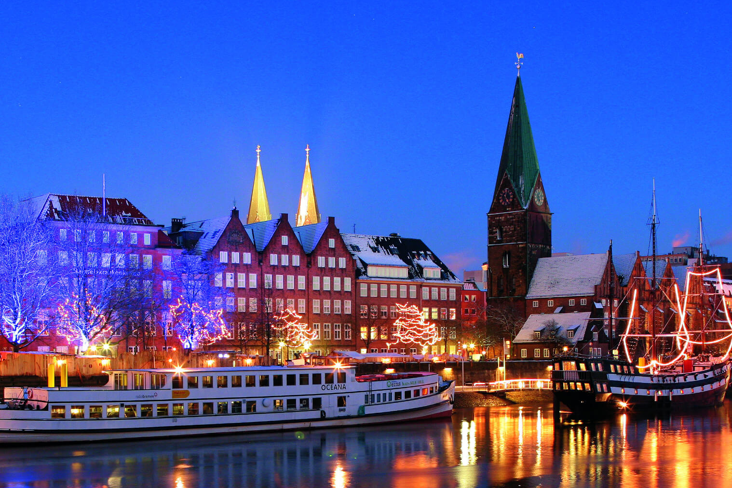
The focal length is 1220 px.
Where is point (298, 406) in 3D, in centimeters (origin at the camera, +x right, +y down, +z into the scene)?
(-387, 936, 7044)

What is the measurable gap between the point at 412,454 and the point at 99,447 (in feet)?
51.6

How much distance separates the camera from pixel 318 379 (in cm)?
7169

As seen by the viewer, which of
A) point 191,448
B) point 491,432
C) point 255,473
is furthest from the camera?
point 491,432

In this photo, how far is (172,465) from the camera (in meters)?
53.9

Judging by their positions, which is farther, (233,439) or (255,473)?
(233,439)

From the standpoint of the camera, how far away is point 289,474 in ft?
169

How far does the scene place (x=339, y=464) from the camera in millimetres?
54925

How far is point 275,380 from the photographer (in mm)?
69425

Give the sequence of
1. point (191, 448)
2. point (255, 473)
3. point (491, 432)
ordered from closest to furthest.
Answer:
point (255, 473)
point (191, 448)
point (491, 432)

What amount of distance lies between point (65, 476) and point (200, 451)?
1063 cm

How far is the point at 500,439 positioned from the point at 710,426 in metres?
18.9

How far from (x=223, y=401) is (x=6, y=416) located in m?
12.2

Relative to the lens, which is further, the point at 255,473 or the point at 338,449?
the point at 338,449

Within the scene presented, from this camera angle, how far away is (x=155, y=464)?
54168mm

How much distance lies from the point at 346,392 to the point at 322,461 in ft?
54.8

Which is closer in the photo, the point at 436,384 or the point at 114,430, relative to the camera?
the point at 114,430

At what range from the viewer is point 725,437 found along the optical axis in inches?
2775

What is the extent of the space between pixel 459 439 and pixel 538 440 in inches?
169

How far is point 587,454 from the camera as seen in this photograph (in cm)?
6018

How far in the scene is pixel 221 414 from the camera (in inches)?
2635

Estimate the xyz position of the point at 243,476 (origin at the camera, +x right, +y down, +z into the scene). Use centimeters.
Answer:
(-505, 959, 5061)

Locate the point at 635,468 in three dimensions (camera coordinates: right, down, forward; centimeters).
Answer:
(1178, 984, 5411)
